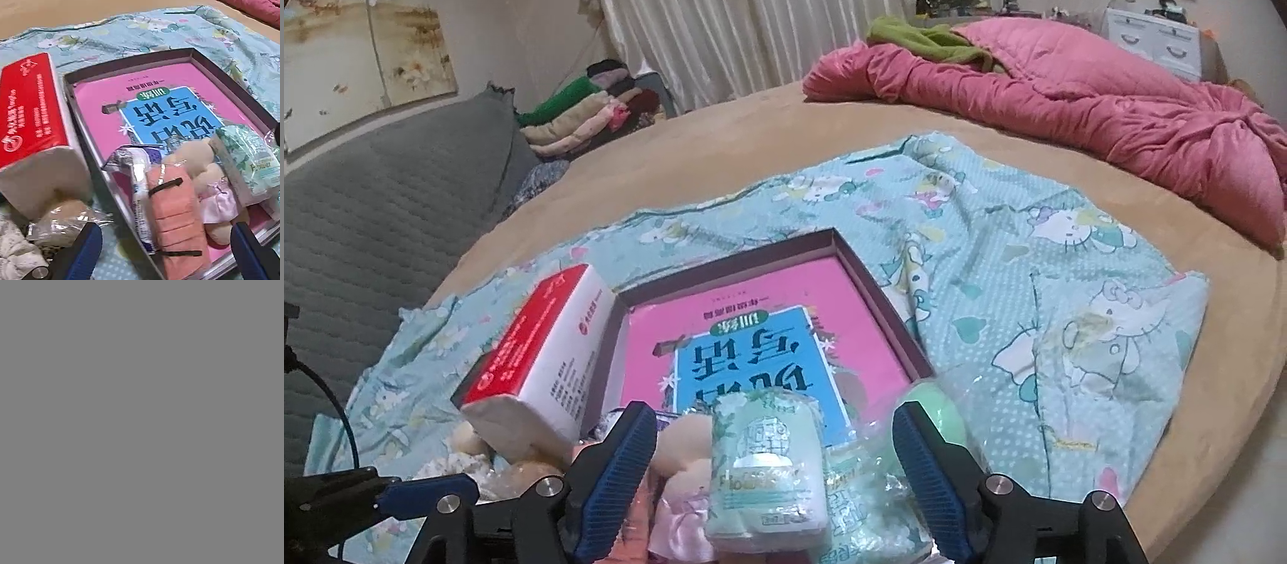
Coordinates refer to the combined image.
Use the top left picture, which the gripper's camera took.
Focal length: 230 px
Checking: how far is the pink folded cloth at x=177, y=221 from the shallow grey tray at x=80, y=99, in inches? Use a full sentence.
The straight-line distance between the pink folded cloth at x=177, y=221 and the shallow grey tray at x=80, y=99 is 8.5in.
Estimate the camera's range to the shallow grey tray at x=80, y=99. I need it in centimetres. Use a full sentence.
The shallow grey tray at x=80, y=99 is at a depth of 28.7cm.
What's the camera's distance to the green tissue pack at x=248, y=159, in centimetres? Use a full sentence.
The estimated depth of the green tissue pack at x=248, y=159 from the camera is 19.4cm.
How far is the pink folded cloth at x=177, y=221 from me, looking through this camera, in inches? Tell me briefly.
The pink folded cloth at x=177, y=221 sits 6.8in from the camera.
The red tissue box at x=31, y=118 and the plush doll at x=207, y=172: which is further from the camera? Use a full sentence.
Between the red tissue box at x=31, y=118 and the plush doll at x=207, y=172, the one lying at greater depth is the plush doll.
